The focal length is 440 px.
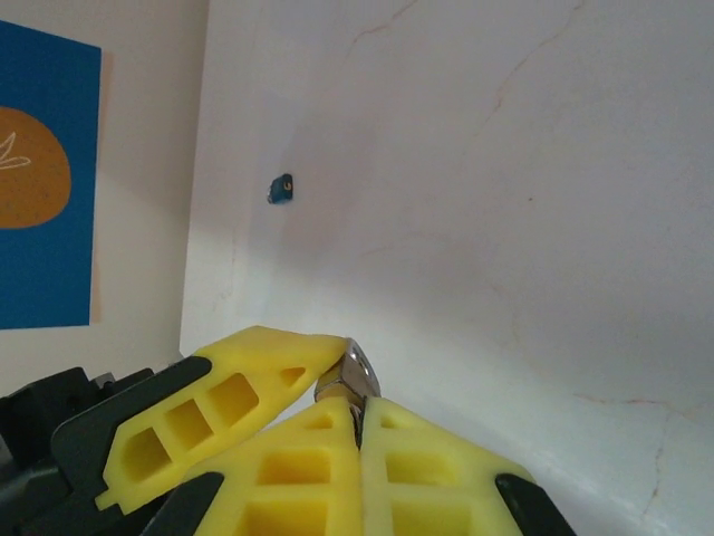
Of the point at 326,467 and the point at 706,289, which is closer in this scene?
the point at 326,467

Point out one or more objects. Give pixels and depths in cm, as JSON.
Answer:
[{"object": "key", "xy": [353, 377], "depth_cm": 11.0}]

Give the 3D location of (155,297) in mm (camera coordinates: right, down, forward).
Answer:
(-331, 49, 725)

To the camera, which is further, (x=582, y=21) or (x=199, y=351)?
(x=582, y=21)

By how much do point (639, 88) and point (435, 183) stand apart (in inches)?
4.51

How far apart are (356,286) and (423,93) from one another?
14.2cm

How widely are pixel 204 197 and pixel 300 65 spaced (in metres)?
0.293

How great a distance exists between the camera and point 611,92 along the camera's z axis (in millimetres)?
186

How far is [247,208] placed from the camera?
50.4 centimetres

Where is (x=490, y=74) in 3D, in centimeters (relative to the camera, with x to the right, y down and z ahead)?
(7.3, -10.5, 23.6)

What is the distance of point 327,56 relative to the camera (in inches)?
14.63

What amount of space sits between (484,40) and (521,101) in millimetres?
47

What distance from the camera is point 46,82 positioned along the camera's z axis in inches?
23.47

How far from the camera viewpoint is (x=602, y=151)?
7.40 inches

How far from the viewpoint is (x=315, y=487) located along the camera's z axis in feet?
0.198

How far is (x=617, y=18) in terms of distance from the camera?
0.604 ft

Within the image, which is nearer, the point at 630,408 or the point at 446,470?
the point at 446,470

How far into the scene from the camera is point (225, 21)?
1.902 ft
